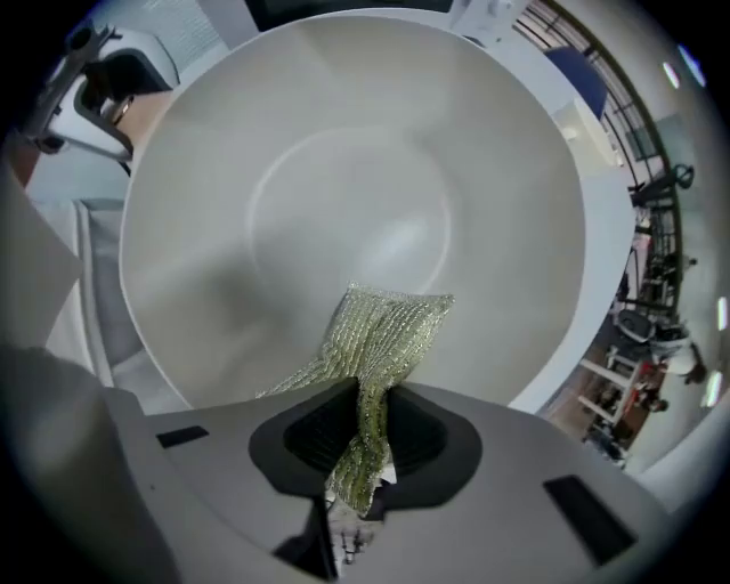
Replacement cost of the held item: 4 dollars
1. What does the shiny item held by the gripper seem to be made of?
Glittery, metallic-looking fabric
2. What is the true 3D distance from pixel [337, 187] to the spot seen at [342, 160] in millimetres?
Just about 28 millimetres.
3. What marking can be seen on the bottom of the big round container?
There is a faint, pale circular ring on it.
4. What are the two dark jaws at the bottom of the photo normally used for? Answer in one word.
Gripping
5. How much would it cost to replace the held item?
4 dollars
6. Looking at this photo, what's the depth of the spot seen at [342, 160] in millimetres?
Roughly 133 millimetres from the viewpoint.
